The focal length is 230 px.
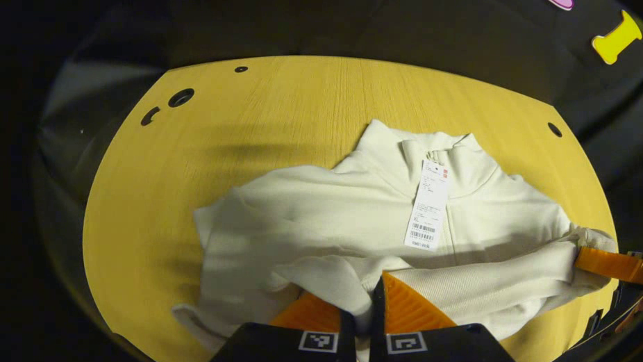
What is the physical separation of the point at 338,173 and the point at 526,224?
0.911ft

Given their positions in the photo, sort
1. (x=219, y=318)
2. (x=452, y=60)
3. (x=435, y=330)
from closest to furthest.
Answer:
(x=435, y=330), (x=219, y=318), (x=452, y=60)

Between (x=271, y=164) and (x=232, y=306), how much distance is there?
19.0 centimetres

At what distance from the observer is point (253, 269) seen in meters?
0.18

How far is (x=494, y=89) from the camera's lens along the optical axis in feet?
1.26

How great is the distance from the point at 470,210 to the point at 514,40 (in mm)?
390

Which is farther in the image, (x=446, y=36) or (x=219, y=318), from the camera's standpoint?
(x=446, y=36)

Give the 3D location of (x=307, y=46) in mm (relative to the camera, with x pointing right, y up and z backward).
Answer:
(-43, 301, -368)

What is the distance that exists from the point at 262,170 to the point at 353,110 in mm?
167

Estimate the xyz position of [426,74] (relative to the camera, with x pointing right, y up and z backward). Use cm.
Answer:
(21.1, 26.0, -38.4)

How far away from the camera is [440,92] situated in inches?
13.91

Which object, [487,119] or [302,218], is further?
[487,119]

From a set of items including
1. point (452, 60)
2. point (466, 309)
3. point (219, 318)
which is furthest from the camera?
point (452, 60)

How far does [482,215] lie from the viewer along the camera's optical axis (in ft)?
0.72

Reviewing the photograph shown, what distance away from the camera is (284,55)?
1.314ft

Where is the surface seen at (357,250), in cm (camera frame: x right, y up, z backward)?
(3.3, -7.6, -20.3)

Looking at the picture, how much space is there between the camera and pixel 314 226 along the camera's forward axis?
0.698 feet

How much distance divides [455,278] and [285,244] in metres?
0.15

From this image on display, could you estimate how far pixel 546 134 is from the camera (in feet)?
1.05

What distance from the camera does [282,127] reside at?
302mm

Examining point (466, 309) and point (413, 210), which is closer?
point (466, 309)

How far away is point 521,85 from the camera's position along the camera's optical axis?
350 millimetres

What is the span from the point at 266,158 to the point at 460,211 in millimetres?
251
